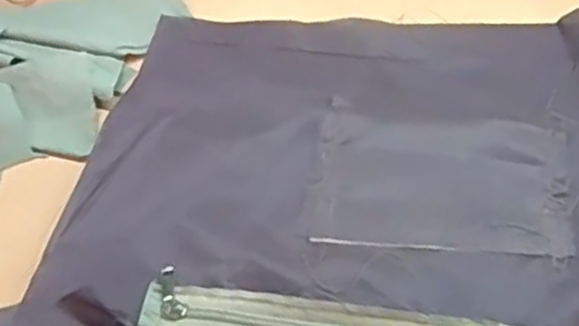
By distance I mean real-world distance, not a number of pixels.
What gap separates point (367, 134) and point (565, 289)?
0.551 ft

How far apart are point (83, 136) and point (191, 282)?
178 mm

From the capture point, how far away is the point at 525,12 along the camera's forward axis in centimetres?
57.0

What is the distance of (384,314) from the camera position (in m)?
0.418

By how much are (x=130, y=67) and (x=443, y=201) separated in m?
0.289

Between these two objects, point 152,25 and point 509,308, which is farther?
point 152,25

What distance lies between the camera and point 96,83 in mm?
574

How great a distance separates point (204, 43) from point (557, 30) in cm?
29.3

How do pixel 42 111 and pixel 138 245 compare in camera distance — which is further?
pixel 42 111

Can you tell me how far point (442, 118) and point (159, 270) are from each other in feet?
0.716

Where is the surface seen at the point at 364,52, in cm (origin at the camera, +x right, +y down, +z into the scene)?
(6.1, -9.0, 56.4)

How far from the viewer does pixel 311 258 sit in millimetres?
449

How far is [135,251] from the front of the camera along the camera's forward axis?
463 mm

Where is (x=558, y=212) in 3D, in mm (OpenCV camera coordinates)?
(171, 32, 437)

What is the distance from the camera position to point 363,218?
1.507 ft

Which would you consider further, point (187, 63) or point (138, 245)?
point (187, 63)

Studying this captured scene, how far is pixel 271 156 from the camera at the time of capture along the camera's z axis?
495 mm

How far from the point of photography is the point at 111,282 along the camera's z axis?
17.76 inches

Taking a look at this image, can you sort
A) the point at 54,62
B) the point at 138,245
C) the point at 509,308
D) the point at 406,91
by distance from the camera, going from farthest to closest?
the point at 54,62, the point at 406,91, the point at 138,245, the point at 509,308

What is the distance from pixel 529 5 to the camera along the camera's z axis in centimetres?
57.5

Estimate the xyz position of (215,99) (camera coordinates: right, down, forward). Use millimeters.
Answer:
(-55, -49, 536)

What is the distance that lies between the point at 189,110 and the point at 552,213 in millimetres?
269

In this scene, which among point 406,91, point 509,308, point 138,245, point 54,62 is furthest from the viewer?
point 54,62
